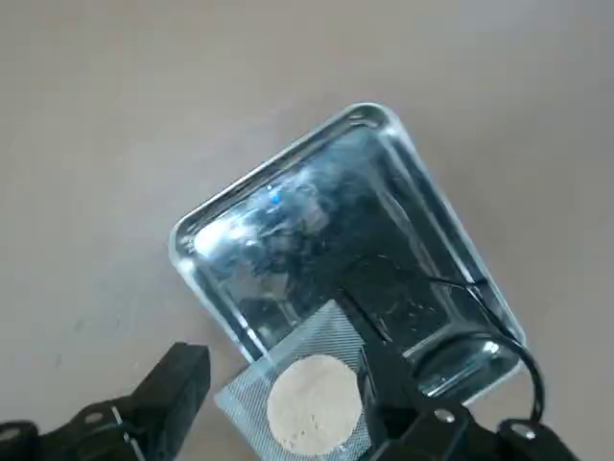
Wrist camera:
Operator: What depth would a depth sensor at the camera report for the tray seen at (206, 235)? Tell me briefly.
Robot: 306 mm from the camera.
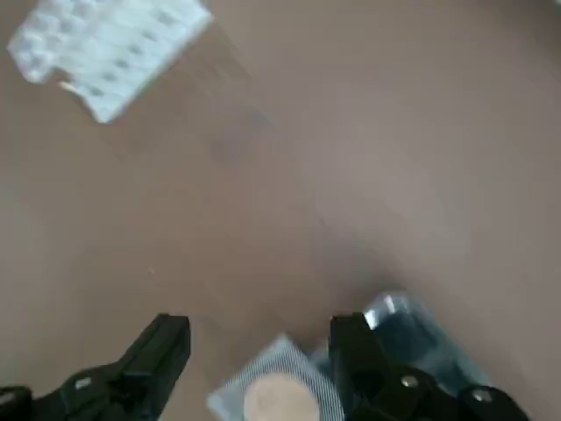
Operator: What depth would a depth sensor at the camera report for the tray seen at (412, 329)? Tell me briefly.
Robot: 346 mm from the camera.
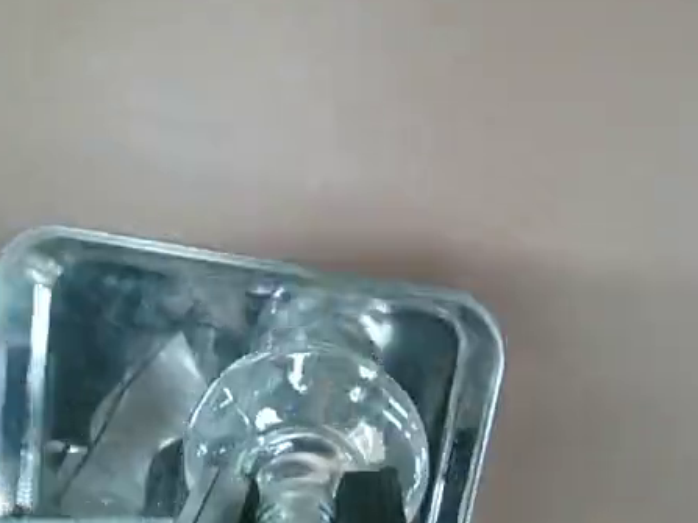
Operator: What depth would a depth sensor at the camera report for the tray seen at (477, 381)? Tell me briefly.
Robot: 249 mm from the camera.
